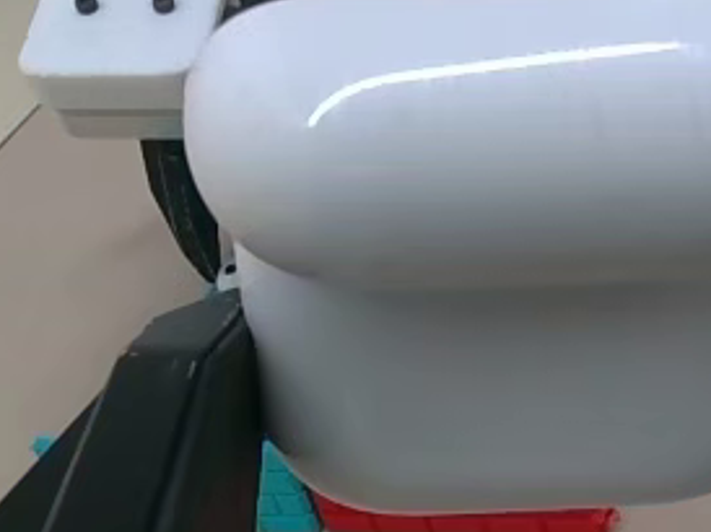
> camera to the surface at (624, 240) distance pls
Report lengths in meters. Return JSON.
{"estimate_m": 0.072}
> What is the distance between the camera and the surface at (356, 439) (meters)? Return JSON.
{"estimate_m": 0.091}
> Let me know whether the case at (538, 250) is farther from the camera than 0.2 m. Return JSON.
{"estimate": false}
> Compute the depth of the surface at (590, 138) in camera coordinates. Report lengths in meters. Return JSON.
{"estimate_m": 0.069}
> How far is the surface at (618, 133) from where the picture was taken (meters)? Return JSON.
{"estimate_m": 0.069}
